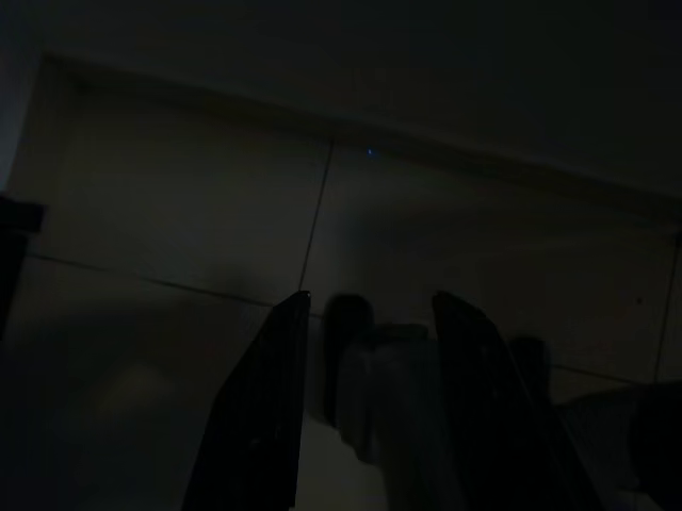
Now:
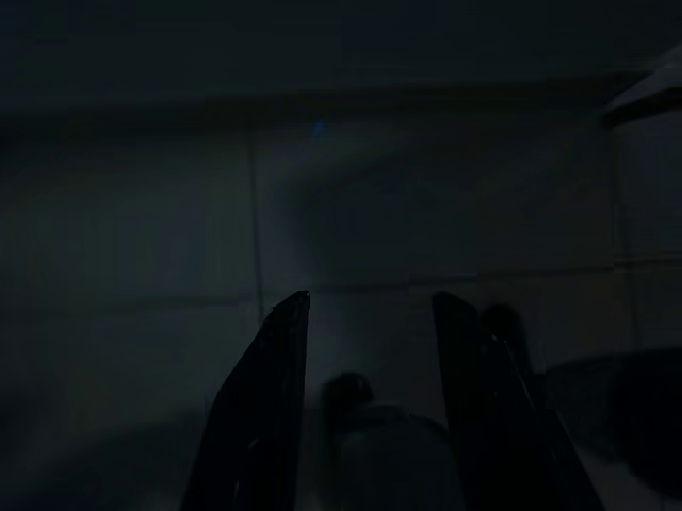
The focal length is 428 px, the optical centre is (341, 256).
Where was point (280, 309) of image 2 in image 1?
on the gripper
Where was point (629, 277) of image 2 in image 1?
[657, 379]
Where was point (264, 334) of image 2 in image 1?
on the gripper
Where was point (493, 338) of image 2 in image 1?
on the gripper
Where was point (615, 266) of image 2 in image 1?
[645, 364]
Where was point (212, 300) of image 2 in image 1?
[236, 309]
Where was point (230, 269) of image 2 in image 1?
[260, 283]
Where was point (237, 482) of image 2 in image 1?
on the gripper
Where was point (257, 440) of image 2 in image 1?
on the gripper
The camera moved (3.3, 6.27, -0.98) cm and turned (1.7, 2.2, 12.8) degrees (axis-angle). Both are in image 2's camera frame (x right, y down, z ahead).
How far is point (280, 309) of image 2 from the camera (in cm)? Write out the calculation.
Match in image 1: it moves with the camera, so can't triangulate
Depth by eye ≈ 9.6 cm
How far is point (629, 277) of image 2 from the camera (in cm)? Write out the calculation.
Match in image 1: (657, 379)
Lens distortion: small
With the camera's turn undone = (657, 379) rotated by (-1.7, -2.2, -12.8) degrees = (654, 319)
Parallax in y = 319 − 277 = 42 px
Pixels from centre = 319 − 256 = 63 px
Depth = (focal length × move down − pixels from centre × move ahead) / parallax = (428 × 6.27 − 63 × (-0.98)) / 42 = (2683.56 − (-61.74)) / 42 = 2745.3 / 42 = 65.4 cm
